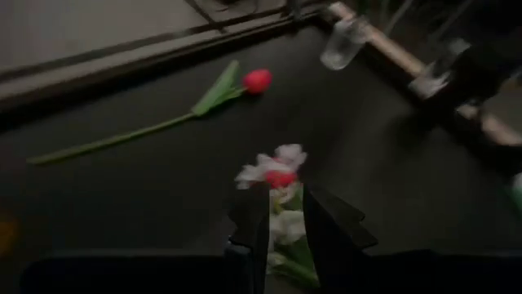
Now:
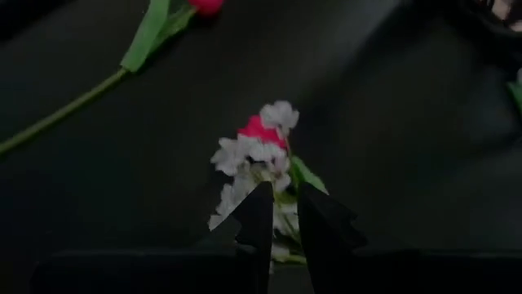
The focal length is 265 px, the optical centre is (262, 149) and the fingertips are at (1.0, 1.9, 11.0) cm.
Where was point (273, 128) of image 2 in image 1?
[285, 159]
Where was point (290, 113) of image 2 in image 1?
[300, 153]
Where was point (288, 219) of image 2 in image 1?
[287, 224]
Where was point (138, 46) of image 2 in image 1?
[204, 102]
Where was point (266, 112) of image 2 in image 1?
[282, 149]
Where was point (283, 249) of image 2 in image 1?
[280, 255]
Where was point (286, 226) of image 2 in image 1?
[285, 233]
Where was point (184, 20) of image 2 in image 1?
[238, 93]
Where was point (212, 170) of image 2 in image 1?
[234, 186]
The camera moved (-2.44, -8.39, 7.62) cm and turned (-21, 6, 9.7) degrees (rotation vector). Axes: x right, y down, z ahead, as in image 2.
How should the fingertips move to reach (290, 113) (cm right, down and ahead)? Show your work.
Match in image 1: (300, 153)
Lens distortion: small
Without the rotation = (300, 153) rotated by (21, -6, -9.7) degrees = (265, 48)
Shift in y = 48 − 113 = -65 px
Pixels from centre = 48 − 149 = -101 px
Depth = (focal length × move down − pixels from centre × move ahead) / shift = (265 × (-8.39) − (-101) × 7.62) / (-65) = (-2223.35 − (-769.62)) / (-65) = -1453.73 / (-65) = 22.4 cm
Right of the camera = (x − centre x) × depth / focal length = (290 − 262) × 22.4 / 265 = 2.4 cm
Down from the camera = (y − centre y) × depth / focal length = (113 − 149) × 22.4 / 265 = -3.0 cm
Offset = (right, down, depth) − fingertips = (2.4, -3.0, 22.4) − (1.0, 1.9, 11.0) = (1.4, -4.9, 11.4) cm
Between the fingers? no
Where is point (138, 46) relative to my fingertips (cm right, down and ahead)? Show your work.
Match in image 1: (204, 102)
Lens distortion: small
Without the rotation = (204, 102) rotated by (21, -6, -9.7) degrees = (146, 2)
Shift in y = 2 − 46 = -44 px
Pixels from centre = 2 − 149 = -147 px
Depth = (focal length × move down − pixels from centre × move ahead) / shift = (265 × (-8.39) − (-147) × 7.62) / (-44) = (-2223.35 − (-1120.14)) / (-44) = -1103.21 / (-44) = 25.1 cm
Right of the camera ≈ -11.9 cm
Down from the camera ≈ -9.8 cm
Offset = (right, down, depth) − fingertips = (-11.9, -9.8, 25.1) − (1.0, 1.9, 11.0) = (-12.9, -11.7, 14.1) cm
Between the fingers? no
